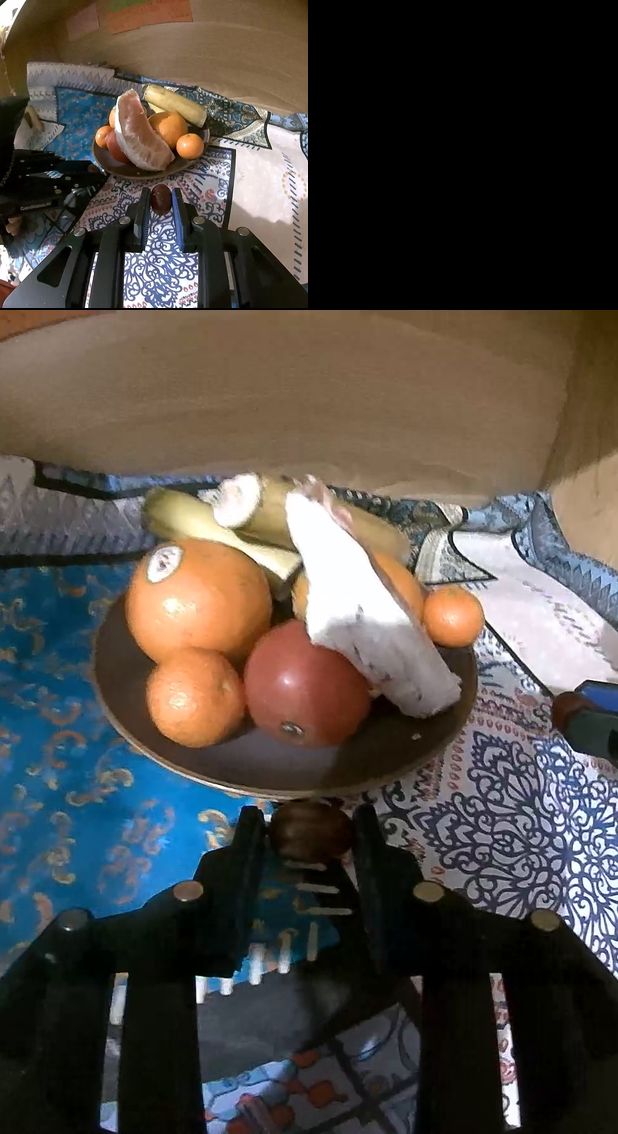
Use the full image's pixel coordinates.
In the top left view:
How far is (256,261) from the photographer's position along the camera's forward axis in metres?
0.044

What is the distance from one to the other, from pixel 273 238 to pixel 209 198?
96mm

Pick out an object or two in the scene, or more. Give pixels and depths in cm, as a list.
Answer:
- patterned cloth (164, 265): 10.9 cm
- wooden desk (235, 59): 20.4 cm

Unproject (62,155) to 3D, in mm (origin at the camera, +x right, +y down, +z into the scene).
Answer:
(-191, 3, 262)

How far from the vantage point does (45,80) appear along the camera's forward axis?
0.773 ft

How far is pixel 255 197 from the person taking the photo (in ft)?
0.470

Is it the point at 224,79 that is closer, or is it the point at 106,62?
the point at 224,79

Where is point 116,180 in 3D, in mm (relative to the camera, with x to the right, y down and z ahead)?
(-53, 37, 201)

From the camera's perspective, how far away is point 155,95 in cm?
21.6

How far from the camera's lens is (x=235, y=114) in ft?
0.854

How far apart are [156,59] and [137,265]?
0.364m

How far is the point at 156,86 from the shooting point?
8.62 inches

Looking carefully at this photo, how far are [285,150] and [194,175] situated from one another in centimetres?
19.0

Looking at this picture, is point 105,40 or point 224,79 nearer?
point 224,79

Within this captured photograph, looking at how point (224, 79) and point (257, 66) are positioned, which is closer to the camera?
point (257, 66)

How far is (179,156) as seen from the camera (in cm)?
19.6

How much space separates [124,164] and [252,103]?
282 mm

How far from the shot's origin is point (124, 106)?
0.167 meters
